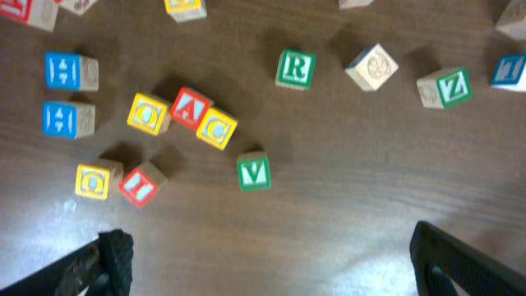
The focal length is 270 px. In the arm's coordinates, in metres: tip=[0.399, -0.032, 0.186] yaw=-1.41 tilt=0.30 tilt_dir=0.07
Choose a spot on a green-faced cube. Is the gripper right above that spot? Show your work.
Green-faced cube: at (297, 65)
Spot straight below the gripper: (257, 154)
Gap right in the picture ≈ 0.035 m
Gap up in the picture ≈ 0.085 m
Picture right, in the arm's axes = (cos(yaw), sin(yaw)) = (cos(-1.41), sin(-1.41)) = (0.160, -0.987)
Picture up, in the arm's axes = (-sin(yaw), cos(yaw)) = (0.987, 0.160)
Move = gap right * picture right + gap up * picture up = 0.035 * (0.160, -0.987) + 0.085 * (0.987, 0.160) = (0.089, -0.021) m
New position = tip + move = (0.399, -0.032) + (0.089, -0.021) = (0.488, -0.053) m
Length of the move = sqrt(0.089^2 + (-0.021)^2) = 0.091 m
Lined up (within 0.02 m)? 0.091 >= 0.02, so no
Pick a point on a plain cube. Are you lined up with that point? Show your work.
Plain cube: at (71, 69)
Spot straight below the gripper: (257, 154)
Gap right in the picture ≈ -0.168 m
Gap up in the picture ≈ 0.079 m
Picture right, in the arm's axes = (cos(yaw), sin(yaw)) = (cos(-1.41), sin(-1.41)) = (0.160, -0.987)
Picture up, in the arm's axes = (-sin(yaw), cos(yaw)) = (0.987, 0.160)
Move = gap right * picture right + gap up * picture up = -0.168 * (0.160, -0.987) + 0.079 * (0.987, 0.160) = (0.051, 0.178) m
New position = tip + move = (0.399, -0.032) + (0.051, 0.178) = (0.450, 0.146) m
Length of the move = sqrt(0.051^2 + 0.178^2) = 0.185 m
Lined up (within 0.02 m)? 0.185 >= 0.02, so no
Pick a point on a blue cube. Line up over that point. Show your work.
Blue cube: at (508, 80)
Spot straight below the gripper: (257, 154)
Gap right in the picture ≈ 0.247 m
Gap up in the picture ≈ 0.076 m
Picture right, in the arm's axes = (cos(yaw), sin(yaw)) = (cos(-1.41), sin(-1.41)) = (0.160, -0.987)
Picture up, in the arm's axes = (-sin(yaw), cos(yaw)) = (0.987, 0.160)
Move = gap right * picture right + gap up * picture up = 0.247 * (0.160, -0.987) + 0.076 * (0.987, 0.160) = (0.115, -0.232) m
New position = tip + move = (0.399, -0.032) + (0.115, -0.232) = (0.514, -0.264) m
Length of the move = sqrt(0.115^2 + (-0.232)^2) = 0.259 m
Already lined up (within 0.02 m)? 0.259 >= 0.02, so no
